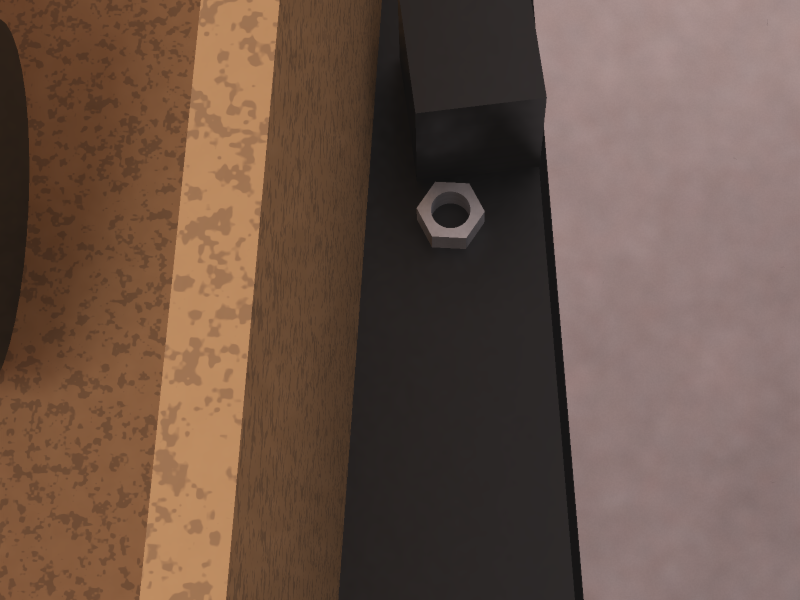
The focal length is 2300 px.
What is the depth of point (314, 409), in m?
0.377
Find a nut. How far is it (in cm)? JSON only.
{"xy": [452, 196], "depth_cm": 50.4}
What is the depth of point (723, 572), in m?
1.124
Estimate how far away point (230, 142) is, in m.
0.273
